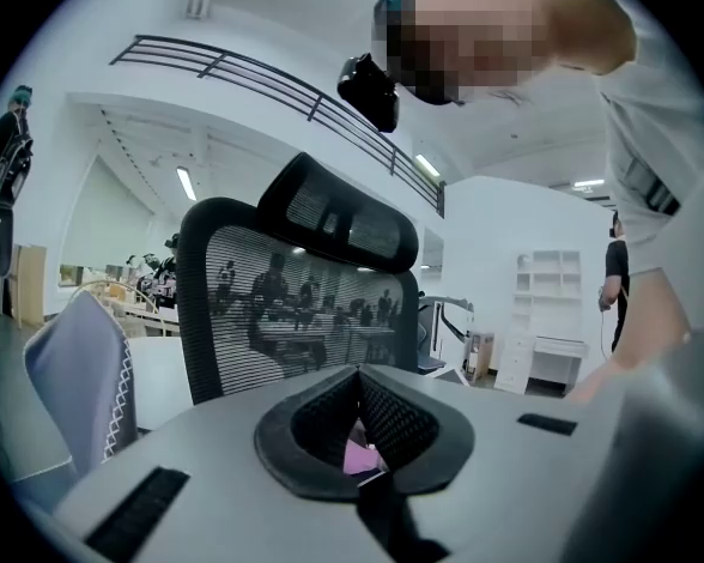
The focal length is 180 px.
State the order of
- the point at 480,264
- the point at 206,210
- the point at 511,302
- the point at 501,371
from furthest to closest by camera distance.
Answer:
the point at 480,264 > the point at 511,302 > the point at 501,371 > the point at 206,210

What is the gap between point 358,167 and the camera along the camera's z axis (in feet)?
6.351

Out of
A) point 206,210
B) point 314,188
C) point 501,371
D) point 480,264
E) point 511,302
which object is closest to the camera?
point 206,210

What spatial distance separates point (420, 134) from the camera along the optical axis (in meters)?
3.153

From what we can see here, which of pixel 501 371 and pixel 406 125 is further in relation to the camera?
pixel 406 125

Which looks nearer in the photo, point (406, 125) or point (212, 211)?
point (212, 211)

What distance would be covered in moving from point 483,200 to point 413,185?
4.127 feet

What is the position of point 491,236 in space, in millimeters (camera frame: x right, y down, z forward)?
(2186, -707, 2356)

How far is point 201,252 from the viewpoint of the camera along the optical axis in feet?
0.576

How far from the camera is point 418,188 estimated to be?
2.983 m

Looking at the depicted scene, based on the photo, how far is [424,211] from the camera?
270.3 centimetres

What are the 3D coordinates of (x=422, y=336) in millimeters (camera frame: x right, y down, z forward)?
(723, 567, 1749)

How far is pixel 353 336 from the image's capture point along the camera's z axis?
332mm

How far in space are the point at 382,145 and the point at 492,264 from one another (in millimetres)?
2473

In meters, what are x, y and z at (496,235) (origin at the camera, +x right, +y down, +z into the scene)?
(2.231, -0.716, 2.292)

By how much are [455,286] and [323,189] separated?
3.041m

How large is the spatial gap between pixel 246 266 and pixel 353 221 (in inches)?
7.86

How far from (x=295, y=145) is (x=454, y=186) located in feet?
10.081

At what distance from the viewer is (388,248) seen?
1.220ft

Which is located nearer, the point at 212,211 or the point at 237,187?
the point at 212,211

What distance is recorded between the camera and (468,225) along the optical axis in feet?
8.888

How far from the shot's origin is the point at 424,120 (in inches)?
120.18

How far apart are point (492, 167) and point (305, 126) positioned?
5860 millimetres
